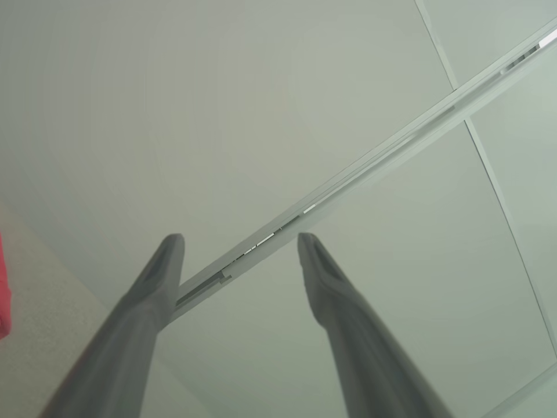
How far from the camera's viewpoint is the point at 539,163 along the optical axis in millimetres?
820

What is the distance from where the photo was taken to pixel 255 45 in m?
0.592

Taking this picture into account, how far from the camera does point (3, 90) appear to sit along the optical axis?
0.496 m

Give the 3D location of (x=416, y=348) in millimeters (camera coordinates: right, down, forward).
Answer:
(401, 408, 896)

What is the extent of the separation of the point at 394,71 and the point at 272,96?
289 mm

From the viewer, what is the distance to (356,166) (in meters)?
0.717

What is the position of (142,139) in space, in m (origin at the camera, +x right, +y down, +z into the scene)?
(-0.291, -0.151, 0.585)

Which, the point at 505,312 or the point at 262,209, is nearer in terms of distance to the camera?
the point at 262,209

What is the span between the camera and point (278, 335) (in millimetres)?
793

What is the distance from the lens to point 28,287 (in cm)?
27.8

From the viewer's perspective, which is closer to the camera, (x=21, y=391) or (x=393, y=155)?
(x=21, y=391)

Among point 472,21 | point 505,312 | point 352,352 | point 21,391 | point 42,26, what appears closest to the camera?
point 352,352

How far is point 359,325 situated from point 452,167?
83.6cm

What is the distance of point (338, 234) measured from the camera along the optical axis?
29.87 inches

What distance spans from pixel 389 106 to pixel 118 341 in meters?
0.750

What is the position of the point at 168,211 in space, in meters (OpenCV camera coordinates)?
(-0.251, 0.006, 0.639)

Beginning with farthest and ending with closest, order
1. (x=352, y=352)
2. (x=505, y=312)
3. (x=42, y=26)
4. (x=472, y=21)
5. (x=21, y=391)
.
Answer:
(x=505, y=312) > (x=472, y=21) > (x=42, y=26) > (x=21, y=391) > (x=352, y=352)

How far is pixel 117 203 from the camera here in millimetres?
607

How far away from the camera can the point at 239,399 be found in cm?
81.4

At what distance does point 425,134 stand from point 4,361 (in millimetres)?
848

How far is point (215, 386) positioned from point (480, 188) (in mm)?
889

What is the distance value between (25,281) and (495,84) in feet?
3.288

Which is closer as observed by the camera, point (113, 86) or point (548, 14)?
point (113, 86)
